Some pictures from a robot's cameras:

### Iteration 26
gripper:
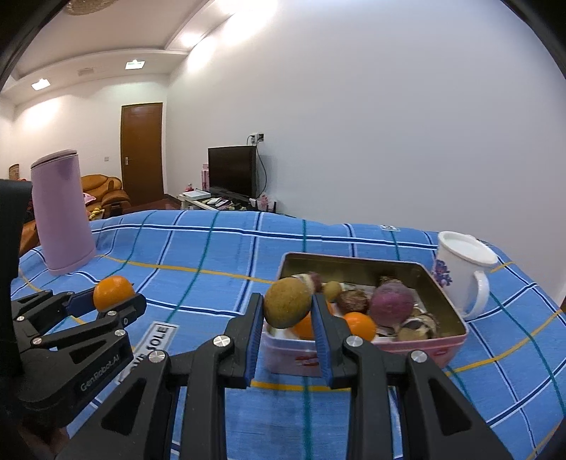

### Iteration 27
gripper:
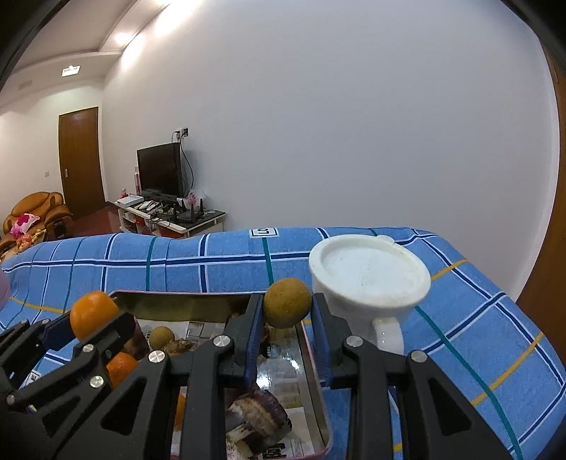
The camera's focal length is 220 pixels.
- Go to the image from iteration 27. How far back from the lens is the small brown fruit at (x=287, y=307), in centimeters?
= 10.9
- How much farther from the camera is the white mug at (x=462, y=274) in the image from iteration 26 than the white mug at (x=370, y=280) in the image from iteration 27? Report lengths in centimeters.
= 4.7
